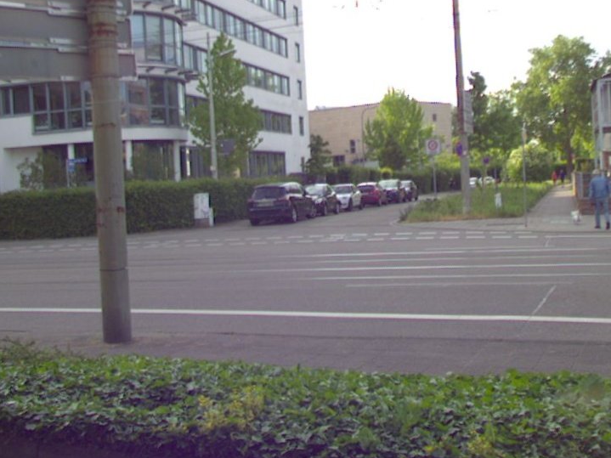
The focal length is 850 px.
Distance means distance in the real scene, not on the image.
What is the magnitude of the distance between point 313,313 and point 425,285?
9.32ft

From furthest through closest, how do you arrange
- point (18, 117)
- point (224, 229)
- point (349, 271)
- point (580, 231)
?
point (18, 117), point (224, 229), point (580, 231), point (349, 271)

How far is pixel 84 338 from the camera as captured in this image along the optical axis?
10217 millimetres

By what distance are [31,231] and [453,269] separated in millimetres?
21358

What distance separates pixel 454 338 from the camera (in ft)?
31.2

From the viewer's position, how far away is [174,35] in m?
42.8

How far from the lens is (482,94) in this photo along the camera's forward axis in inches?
1546

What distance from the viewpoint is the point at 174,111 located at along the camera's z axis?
141 ft

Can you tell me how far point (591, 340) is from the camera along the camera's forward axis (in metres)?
9.02

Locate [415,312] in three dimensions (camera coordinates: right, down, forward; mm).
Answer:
(1453, 1069, 11343)

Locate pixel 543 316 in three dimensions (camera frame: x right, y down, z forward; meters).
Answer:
(2.92, 1.04, 10.55)

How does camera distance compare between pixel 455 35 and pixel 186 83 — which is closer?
pixel 455 35

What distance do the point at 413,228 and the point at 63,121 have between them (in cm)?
2339

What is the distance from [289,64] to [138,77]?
61.6 metres

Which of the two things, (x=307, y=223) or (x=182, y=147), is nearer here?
(x=307, y=223)

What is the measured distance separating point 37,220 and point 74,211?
1.59 m

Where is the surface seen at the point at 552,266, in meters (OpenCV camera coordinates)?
(4.44, 0.64, 15.39)

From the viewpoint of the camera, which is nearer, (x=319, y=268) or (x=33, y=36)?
(x=33, y=36)

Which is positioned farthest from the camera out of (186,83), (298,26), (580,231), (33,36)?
(298,26)

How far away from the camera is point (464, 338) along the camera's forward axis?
373 inches

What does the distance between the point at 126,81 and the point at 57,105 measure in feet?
132

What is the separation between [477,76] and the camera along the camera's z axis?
39434 mm

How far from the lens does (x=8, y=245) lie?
32024 millimetres
